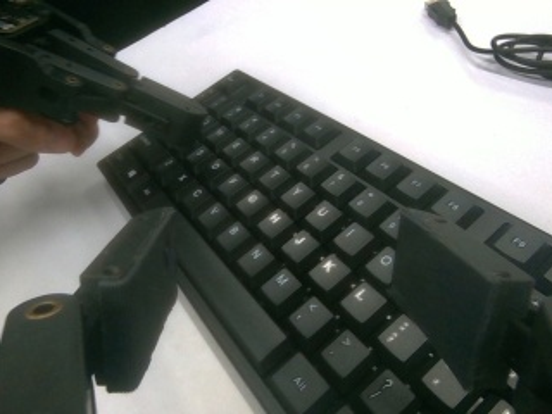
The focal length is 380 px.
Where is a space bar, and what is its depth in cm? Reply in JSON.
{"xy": [261, 340], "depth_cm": 15.0}
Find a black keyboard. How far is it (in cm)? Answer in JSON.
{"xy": [288, 188], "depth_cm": 19.7}
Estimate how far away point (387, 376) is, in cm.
13.0
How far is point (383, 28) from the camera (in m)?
0.309
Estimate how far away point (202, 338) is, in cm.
17.7
